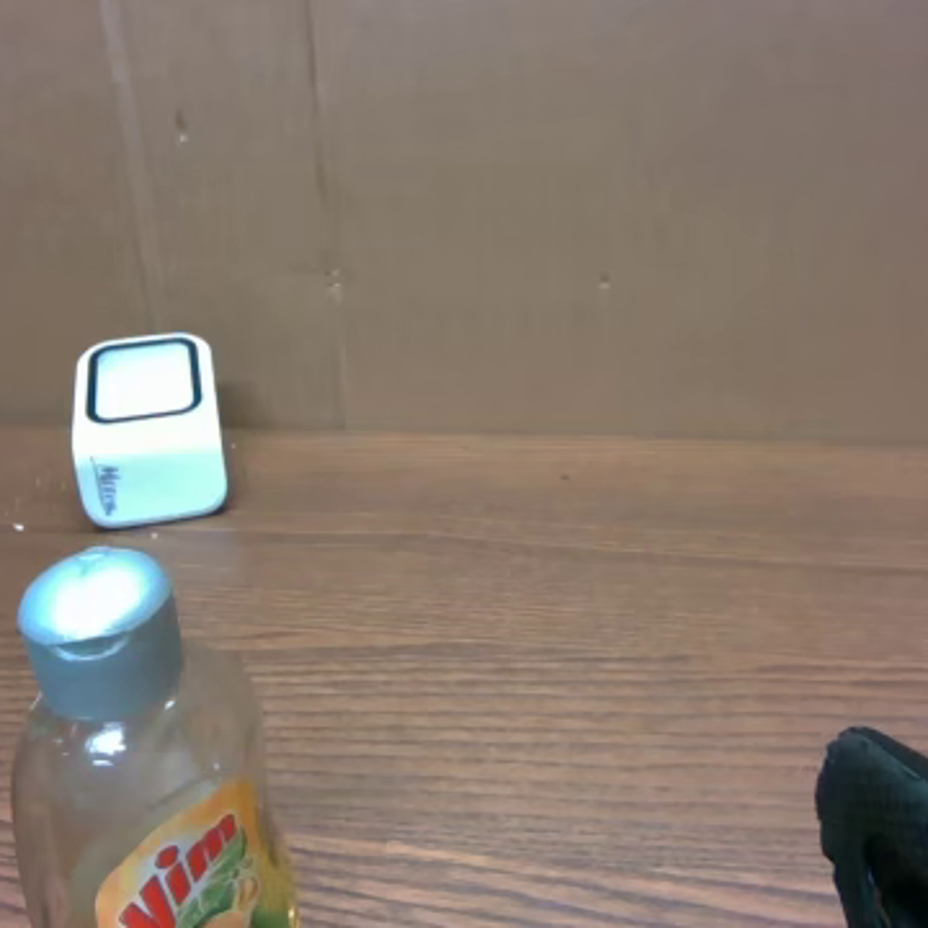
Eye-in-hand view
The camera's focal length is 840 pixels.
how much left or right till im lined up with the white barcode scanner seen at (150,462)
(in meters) left: 0.167 m
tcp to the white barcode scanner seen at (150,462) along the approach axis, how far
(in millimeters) 391 mm
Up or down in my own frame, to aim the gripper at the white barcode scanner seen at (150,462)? down
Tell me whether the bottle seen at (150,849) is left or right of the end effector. left
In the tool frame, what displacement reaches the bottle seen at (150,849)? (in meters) left: 0.058 m, down: 0.079 m, forward: 0.056 m
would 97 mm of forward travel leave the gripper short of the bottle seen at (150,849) no
